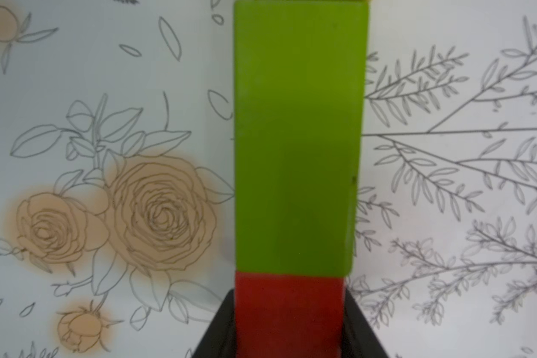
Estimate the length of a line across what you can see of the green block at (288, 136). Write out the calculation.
Real size ≈ 2.9 cm
Endpoints: (234, 135), (360, 138)
Apparent size = √((360 - 234)² + (138 - 135)²) = 126 px
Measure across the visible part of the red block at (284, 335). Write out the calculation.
Real size ≈ 2.8 cm
Endpoints: (236, 333), (340, 338)
Apparent size = √((340 - 236)² + (338 - 333)²) = 104 px
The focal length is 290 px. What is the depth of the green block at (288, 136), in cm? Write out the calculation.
Distance from the camera = focal length · real size / apparent size = 290 · 2.9 / 126 = 6.7 cm
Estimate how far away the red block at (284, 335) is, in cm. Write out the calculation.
Distance from the camera = focal length · real size / apparent size = 290 · 2.8 / 104 = 7.8 cm
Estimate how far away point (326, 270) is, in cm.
7.2
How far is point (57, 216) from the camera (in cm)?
10.5
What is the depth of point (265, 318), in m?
0.076
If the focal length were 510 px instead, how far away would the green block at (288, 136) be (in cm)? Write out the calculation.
Distance from the camera = focal length · real size / apparent size = 510 · 2.9 / 126 = 11.7 cm
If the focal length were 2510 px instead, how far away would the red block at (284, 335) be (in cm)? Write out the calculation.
Distance from the camera = focal length · real size / apparent size = 2510 · 2.8 / 104 = 67.6 cm
